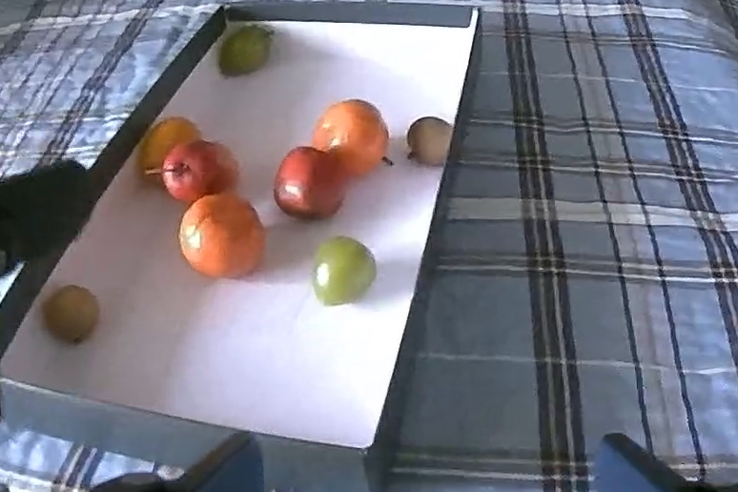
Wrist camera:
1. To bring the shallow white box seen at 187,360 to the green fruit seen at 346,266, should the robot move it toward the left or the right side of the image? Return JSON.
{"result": "right"}
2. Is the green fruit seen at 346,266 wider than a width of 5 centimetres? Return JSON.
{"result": false}
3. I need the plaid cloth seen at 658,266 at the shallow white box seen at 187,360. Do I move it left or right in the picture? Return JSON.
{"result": "left"}
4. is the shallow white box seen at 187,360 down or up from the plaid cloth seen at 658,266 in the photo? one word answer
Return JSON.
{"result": "down"}
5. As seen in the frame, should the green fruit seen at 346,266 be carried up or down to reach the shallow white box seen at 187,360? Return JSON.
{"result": "down"}
